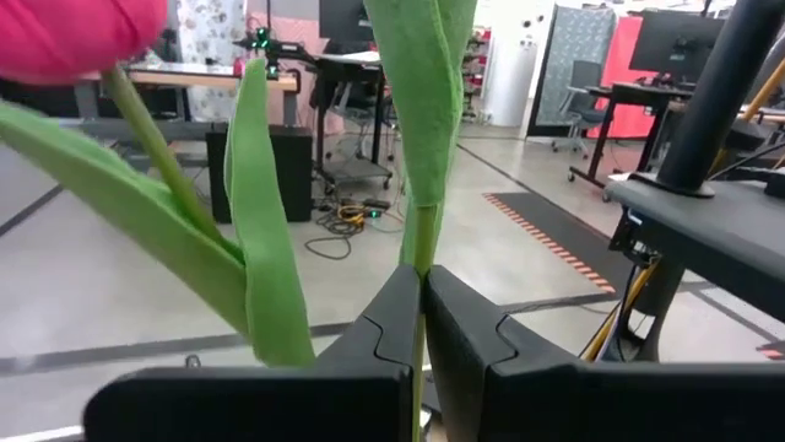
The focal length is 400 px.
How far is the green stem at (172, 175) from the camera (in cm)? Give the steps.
True span ≈ 4.0 cm
Endpoints: (109, 70), (209, 236)
Span in pixels = sqrt((209 - 109)^2 + (236 - 70)^2) = 194 px
Distance from the camera = focal length * true span / span in pixels = 400 * 4.0 / 194 = 8.2 cm
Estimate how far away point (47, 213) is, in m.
2.385
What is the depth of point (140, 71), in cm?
224.2
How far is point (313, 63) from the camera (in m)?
2.887
